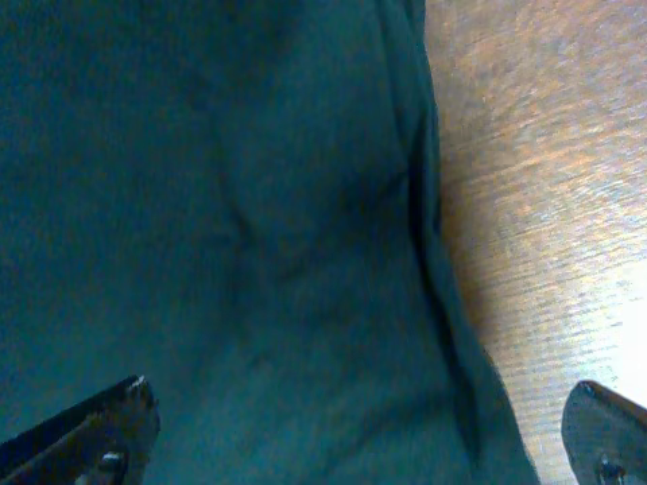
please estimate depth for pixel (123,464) 8.6 centimetres.
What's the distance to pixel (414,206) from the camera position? 13.1 centimetres.
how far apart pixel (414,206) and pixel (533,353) 5.5 centimetres.
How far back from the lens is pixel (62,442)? 6.9 centimetres.
